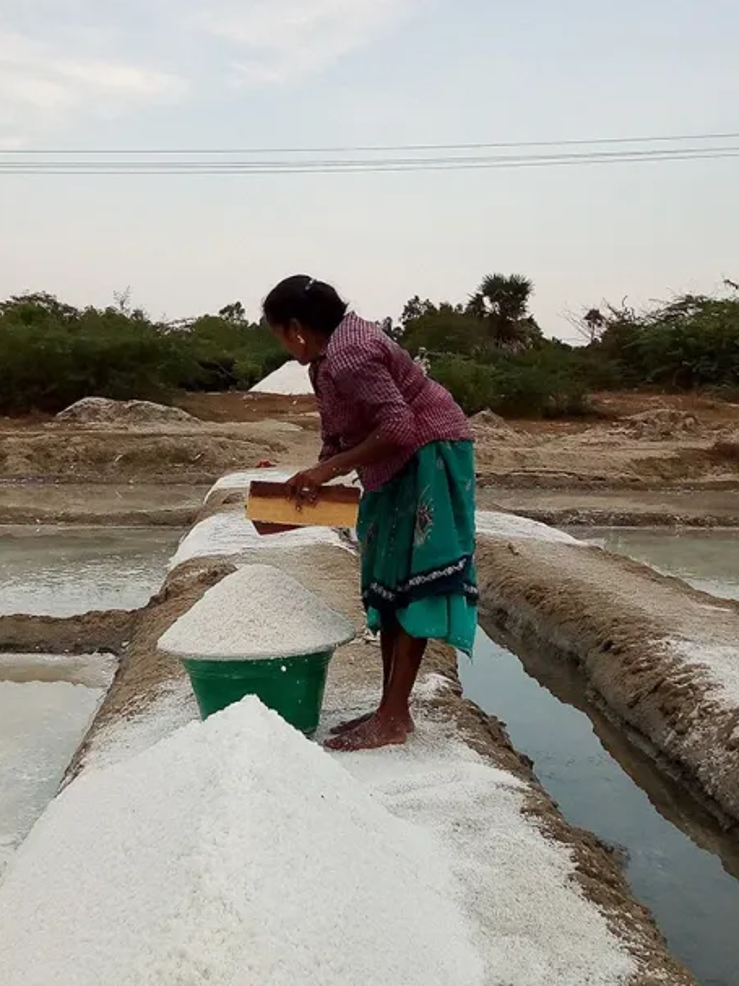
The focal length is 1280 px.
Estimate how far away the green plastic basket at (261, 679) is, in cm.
278.7
